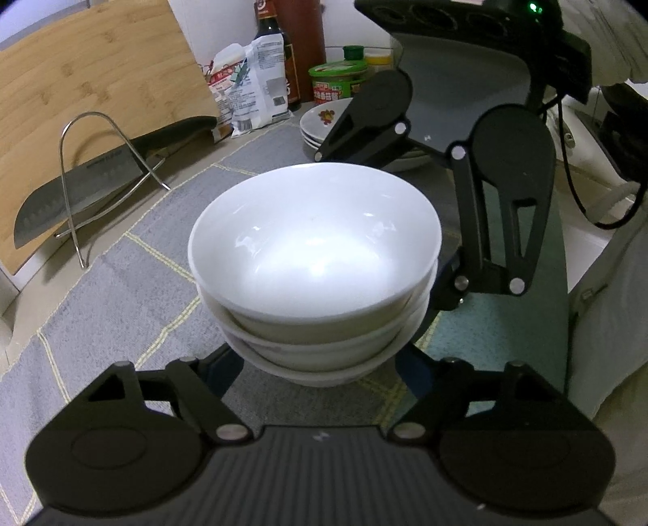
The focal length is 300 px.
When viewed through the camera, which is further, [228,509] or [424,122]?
[424,122]

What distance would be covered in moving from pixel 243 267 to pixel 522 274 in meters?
0.13

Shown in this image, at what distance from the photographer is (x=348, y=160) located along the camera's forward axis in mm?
179

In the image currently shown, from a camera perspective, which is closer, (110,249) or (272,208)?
(272,208)

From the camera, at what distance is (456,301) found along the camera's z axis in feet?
0.45

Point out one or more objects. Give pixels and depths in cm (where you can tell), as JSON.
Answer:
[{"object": "broad kitchen knife", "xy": [77, 194], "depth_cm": 24.1}, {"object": "dark sauce bottle", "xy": [269, 27], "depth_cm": 37.1}, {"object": "green-lidded jar", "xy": [336, 80], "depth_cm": 41.5}, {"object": "bamboo cutting board", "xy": [80, 93]}, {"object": "wire rack", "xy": [72, 170]}]

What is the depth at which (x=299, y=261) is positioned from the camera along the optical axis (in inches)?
6.50

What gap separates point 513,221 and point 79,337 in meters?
0.32

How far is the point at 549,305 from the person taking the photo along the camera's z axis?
0.594ft

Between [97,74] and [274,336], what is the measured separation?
1.255 feet

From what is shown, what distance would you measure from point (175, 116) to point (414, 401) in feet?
1.33

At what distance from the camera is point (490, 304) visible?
0.19 m

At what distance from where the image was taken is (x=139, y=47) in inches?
10.13

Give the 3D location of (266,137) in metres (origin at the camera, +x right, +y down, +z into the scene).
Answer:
(-0.078, -0.194, 0.407)

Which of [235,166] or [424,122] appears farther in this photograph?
[235,166]

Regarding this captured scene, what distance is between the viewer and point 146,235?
28.3 centimetres

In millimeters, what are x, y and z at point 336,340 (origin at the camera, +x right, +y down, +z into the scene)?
(5, 21, 91)

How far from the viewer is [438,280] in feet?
0.45
